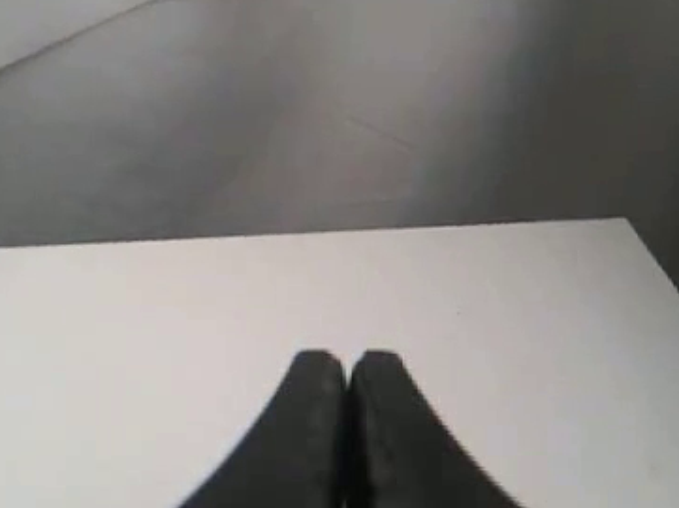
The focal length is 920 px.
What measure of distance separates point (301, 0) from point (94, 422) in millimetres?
456

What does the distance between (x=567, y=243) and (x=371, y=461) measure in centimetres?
65.0

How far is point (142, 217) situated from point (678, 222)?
56.9cm

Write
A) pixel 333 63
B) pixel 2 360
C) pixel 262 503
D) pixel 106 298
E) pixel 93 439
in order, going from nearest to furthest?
1. pixel 262 503
2. pixel 93 439
3. pixel 2 360
4. pixel 106 298
5. pixel 333 63

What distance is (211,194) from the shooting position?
95.1 cm

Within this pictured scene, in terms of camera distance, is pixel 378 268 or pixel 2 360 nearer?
pixel 2 360

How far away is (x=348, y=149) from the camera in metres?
0.930

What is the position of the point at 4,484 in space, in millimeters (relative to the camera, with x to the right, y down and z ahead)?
(-181, 124, 510)

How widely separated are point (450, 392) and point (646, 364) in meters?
0.128

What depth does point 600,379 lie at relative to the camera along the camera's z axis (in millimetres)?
578

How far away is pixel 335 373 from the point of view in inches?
4.29

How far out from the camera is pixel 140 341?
617mm

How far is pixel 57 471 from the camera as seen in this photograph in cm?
51.8

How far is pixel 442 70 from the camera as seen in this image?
2.917 ft

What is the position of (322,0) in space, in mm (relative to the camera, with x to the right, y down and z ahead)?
(-16, -234, 845)

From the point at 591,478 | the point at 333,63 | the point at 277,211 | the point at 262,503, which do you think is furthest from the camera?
the point at 277,211

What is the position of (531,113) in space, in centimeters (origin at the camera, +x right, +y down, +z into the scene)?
(19.1, -14.0, 91.9)

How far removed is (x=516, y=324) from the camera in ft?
2.058

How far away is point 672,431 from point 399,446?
48.9 cm

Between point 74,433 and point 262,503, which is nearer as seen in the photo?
point 262,503

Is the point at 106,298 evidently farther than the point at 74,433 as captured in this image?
Yes

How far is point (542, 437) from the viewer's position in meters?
0.534

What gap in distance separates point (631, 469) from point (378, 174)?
49.0 cm
